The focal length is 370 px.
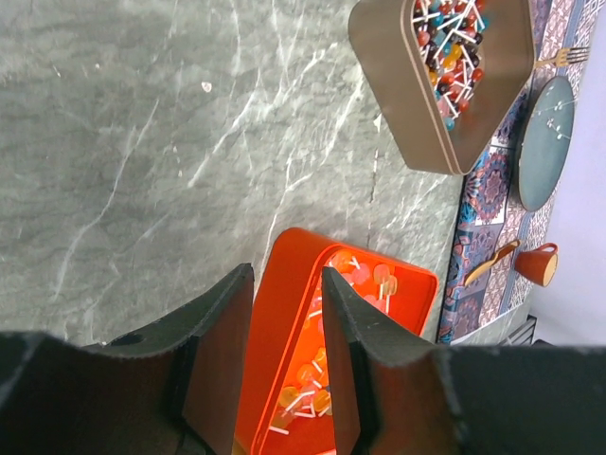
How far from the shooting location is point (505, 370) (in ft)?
0.104

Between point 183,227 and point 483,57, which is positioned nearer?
point 183,227

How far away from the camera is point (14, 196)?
7.48 inches

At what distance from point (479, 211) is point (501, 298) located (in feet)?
0.804

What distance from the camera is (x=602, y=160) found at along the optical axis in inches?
28.62

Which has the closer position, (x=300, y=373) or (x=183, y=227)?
(x=183, y=227)

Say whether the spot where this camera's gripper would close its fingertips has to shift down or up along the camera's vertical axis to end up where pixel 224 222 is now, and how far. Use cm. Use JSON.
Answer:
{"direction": "up", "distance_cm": 2.3}

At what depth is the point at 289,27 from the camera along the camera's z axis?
26.9 cm

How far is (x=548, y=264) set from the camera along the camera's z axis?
2.132 ft

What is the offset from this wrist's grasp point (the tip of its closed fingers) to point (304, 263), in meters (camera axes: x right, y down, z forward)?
(0.008, 0.007, 0.130)

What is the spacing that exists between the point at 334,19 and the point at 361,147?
11.0cm

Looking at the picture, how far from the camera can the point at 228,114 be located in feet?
0.837

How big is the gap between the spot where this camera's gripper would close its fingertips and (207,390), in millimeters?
71

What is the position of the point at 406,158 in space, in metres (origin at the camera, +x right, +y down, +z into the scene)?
(0.111, -0.075, 0.391)

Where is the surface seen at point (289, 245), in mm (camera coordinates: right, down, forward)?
(-10, 13, 298)

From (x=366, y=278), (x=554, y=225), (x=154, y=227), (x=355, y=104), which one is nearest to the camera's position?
(x=154, y=227)

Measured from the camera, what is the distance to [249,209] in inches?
11.22

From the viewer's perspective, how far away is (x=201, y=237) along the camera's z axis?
26.5 centimetres

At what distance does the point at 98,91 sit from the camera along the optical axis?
0.202 meters

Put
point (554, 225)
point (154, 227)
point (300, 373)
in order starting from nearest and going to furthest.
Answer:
point (154, 227) < point (300, 373) < point (554, 225)

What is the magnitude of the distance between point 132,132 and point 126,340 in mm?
179

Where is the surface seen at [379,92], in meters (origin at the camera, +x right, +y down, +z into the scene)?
(0.070, -0.125, 0.335)

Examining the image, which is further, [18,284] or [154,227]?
[154,227]

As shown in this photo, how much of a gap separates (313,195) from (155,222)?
137mm

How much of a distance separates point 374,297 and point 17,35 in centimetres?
36.0

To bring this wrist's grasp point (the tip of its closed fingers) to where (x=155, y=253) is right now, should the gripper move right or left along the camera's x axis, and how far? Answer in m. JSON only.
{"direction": "left", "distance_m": 0.091}

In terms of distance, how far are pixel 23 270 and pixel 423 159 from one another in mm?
339
